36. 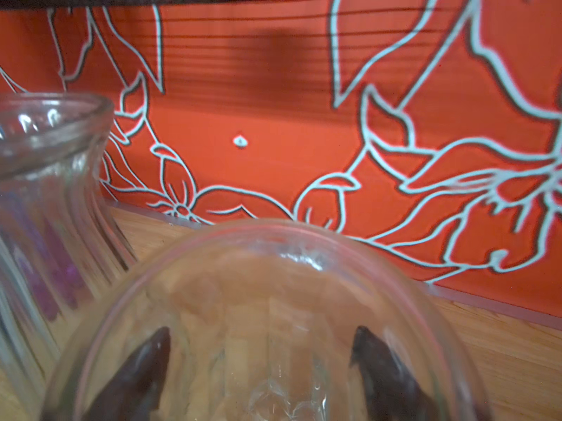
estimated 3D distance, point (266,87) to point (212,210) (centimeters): 21.2
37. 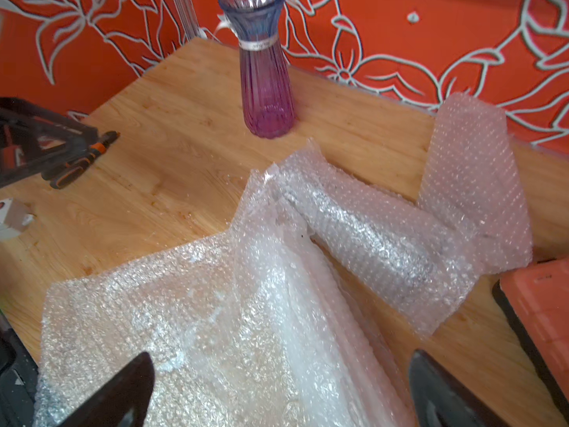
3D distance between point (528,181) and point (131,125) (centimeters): 78.8
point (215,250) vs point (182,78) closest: point (215,250)
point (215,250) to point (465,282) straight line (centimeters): 33.0
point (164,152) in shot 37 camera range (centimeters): 54.8
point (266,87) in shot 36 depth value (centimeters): 28.6
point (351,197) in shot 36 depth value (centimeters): 31.8
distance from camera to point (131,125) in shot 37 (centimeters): 60.3
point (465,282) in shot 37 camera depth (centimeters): 26.1
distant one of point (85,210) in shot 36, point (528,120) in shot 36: point (528,120) in shot 36
